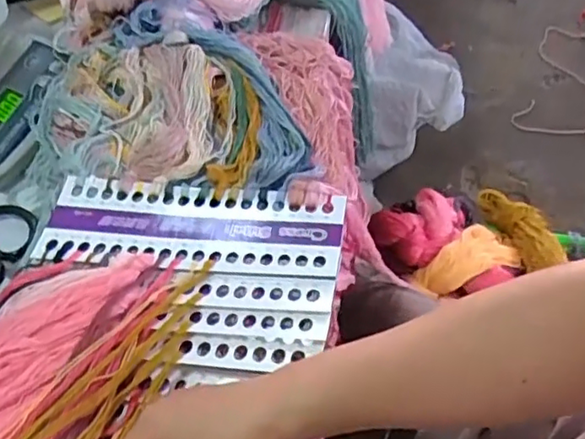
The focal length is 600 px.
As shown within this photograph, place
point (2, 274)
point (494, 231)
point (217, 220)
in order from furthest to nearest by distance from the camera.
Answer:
point (494, 231)
point (2, 274)
point (217, 220)

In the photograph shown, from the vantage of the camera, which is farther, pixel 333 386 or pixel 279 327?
pixel 279 327

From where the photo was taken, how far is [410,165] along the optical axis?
4.447 ft

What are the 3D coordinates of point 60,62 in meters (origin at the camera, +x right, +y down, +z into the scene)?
(-0.260, -0.175, 0.676)

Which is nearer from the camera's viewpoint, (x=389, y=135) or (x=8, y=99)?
(x=8, y=99)

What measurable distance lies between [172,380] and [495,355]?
0.722 ft

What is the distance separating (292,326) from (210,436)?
0.105 m

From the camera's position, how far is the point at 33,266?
47.0 centimetres

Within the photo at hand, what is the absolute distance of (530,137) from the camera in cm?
142.4

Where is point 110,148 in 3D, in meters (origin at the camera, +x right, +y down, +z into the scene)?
(-0.161, -0.063, 0.532)

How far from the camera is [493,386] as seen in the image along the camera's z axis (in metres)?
0.335

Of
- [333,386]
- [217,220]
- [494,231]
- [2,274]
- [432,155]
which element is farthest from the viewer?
[432,155]

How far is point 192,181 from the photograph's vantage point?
51.2 cm

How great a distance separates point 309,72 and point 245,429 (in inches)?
15.46

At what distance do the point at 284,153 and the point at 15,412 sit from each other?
284 millimetres

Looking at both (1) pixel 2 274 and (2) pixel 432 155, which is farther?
(2) pixel 432 155

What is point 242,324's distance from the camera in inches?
16.71

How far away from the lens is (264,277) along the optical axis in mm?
445

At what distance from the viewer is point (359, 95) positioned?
823mm

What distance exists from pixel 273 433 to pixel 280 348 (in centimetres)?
8.7

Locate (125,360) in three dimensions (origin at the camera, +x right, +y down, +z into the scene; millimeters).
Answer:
(-116, 98, 419)

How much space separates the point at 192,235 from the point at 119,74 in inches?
8.50

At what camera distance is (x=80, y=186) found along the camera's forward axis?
0.516 m
